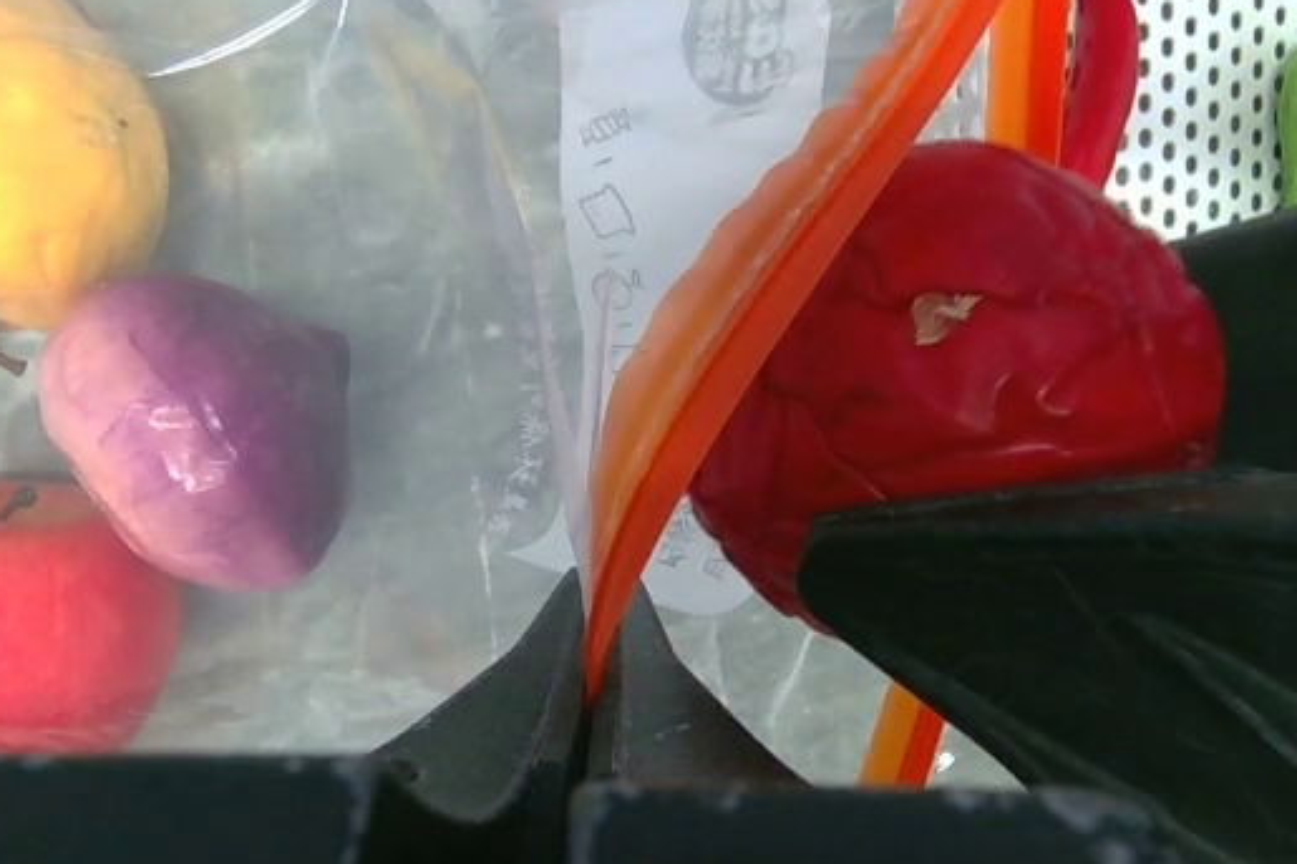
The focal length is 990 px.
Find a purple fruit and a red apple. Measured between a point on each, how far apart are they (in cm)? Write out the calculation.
Purple fruit: at (195, 419), depth ≈ 20.6 cm
Red apple: at (11, 628), depth ≈ 21.5 cm
Offset across the image ≈ 6.4 cm
Depth offset = 21.5 - 20.6 = 0.9 cm
Distance = √(offset across the image² + depth offset²) = √(6.4² + 0.9²) = 6.5 cm
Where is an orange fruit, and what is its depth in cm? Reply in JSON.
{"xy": [6, 142], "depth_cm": 20.2}
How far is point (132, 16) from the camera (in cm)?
25.4
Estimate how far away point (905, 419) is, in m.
0.109
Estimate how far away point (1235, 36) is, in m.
0.354
